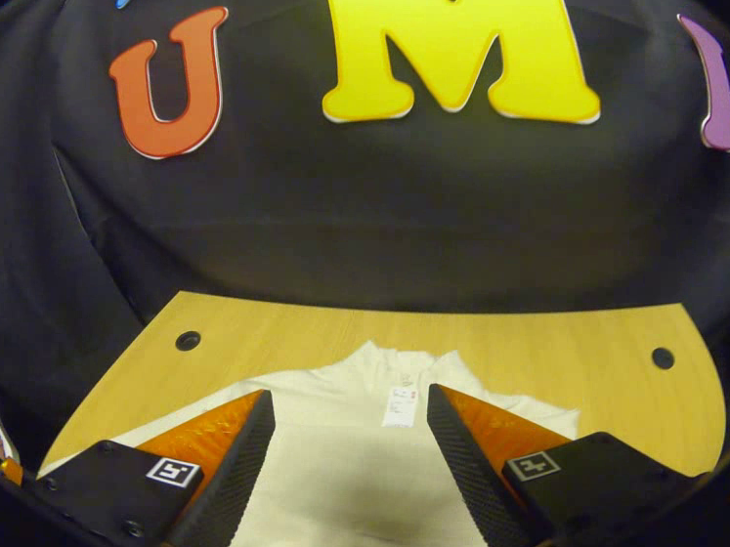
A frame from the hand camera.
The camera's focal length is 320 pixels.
- the point at (x=338, y=308) depth: 59.5 centimetres
- the point at (x=526, y=291) observed depth: 48.9 centimetres
- 3D distance between the point at (x=290, y=363) and the point at (x=338, y=308): 16.4 centimetres
- closer to camera (the point at (x=177, y=218) vs the point at (x=256, y=92)): the point at (x=256, y=92)
- farther-by the point at (x=290, y=363) vs the point at (x=316, y=441): 13.4 centimetres
